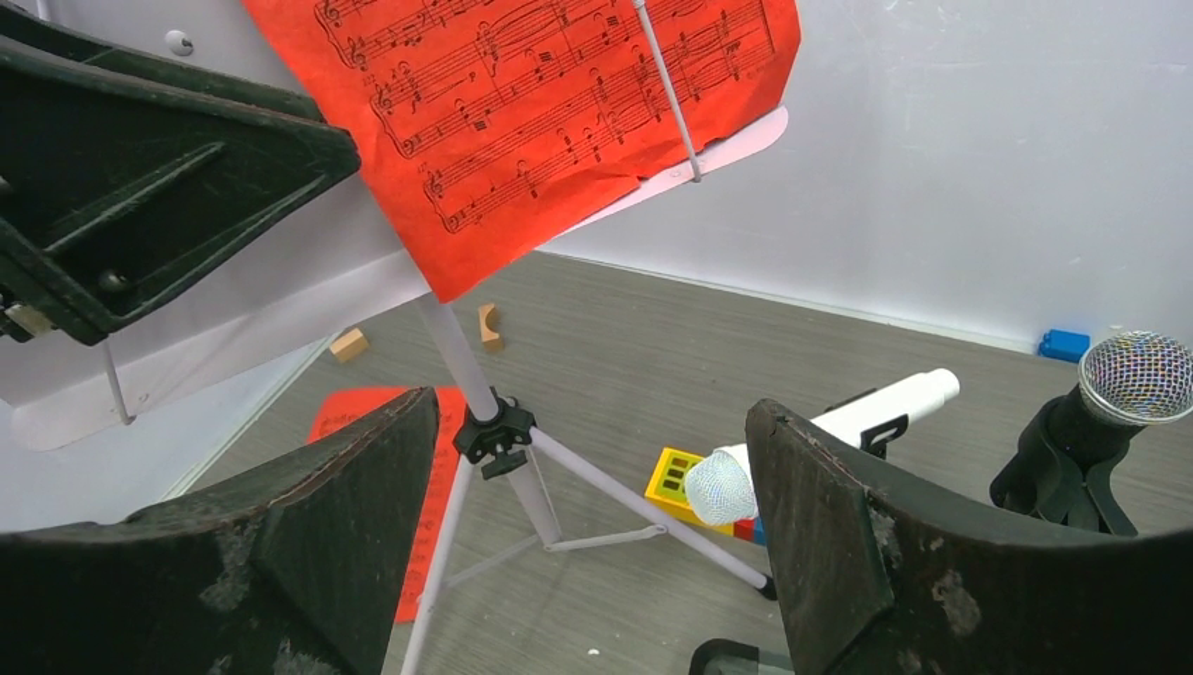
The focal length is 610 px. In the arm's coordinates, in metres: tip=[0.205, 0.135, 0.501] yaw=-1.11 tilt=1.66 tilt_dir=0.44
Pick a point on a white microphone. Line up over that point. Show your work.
White microphone: at (875, 415)
Where the gripper would land: below the image
Offset right in the image ≈ 0.158 m
Offset up in the image ≈ 0.172 m
Image right, in the arm's axes = (cos(yaw), sin(yaw)) = (cos(-1.11), sin(-1.11)) = (0.445, -0.896)
Image up, in the arm's axes = (-sin(yaw), cos(yaw)) = (0.896, 0.445)
Move = offset right * image right + offset up * image up = 0.158 * (0.445, -0.896) + 0.172 * (0.896, 0.445) = (0.224, -0.065) m
Target = tip + move = (0.205, 0.135) + (0.224, -0.065) = (0.429, 0.070) m
Distance to move = sqrt(0.224^2 + (-0.065)^2) = 0.233 m
Already lined up (within 0.02 m)? 0.233 >= 0.02, so no
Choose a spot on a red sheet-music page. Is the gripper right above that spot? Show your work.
Red sheet-music page: at (494, 97)
Where the gripper would land: below the image
Offset right in the image ≈ -0.038 m
Offset up in the image ≈ 0.154 m
Image right, in the arm's axes = (cos(yaw), sin(yaw)) = (cos(-1.11), sin(-1.11)) = (0.445, -0.896)
Image up, in the arm's axes = (-sin(yaw), cos(yaw)) = (0.896, 0.445)
Move = offset right * image right + offset up * image up = -0.038 * (0.445, -0.896) + 0.154 * (0.896, 0.445) = (0.121, 0.103) m
Target = tip + move = (0.205, 0.135) + (0.121, 0.103) = (0.326, 0.238) m
Distance to move = sqrt(0.121^2 + 0.103^2) = 0.159 m
Lined up (within 0.02 m)? 0.159 >= 0.02, so no
